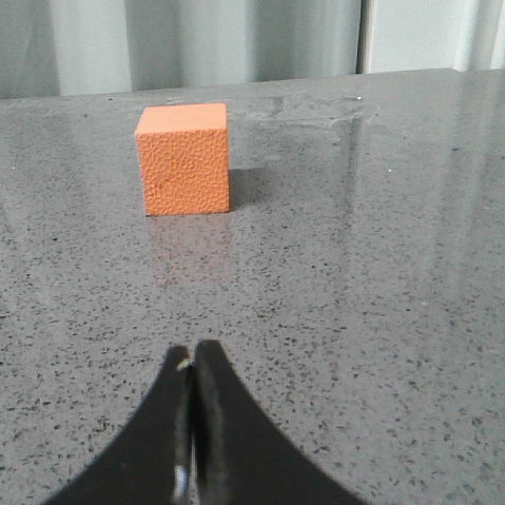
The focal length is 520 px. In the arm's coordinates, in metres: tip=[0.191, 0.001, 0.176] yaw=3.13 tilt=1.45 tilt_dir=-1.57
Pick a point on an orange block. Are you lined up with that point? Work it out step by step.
Orange block: pixel (182, 158)
Where the gripper would land if it went straight down: below the picture
Error right in the picture ≈ -0.013 m
Error up in the picture ≈ 0.236 m
Picture right, in the arm's axes = (cos(yaw), sin(yaw)) = (cos(3.13), sin(3.13)) = (-1.000, 0.012)
Picture up, in the arm's axes = (-sin(yaw), cos(yaw)) = (-0.012, -1.000)
Move = error right * picture right + error up * picture up = -0.013 * (-1.000, 0.012) + 0.236 * (-0.012, -1.000) = (0.010, -0.236) m
Target = tip + move = (0.191, 0.001) + (0.010, -0.236) = (0.201, -0.235) m
Length of the move = sqrt(0.010^2 + (-0.236)^2) = 0.236 m
Lined up (within 0.02 m)? 0.236 >= 0.02, so no
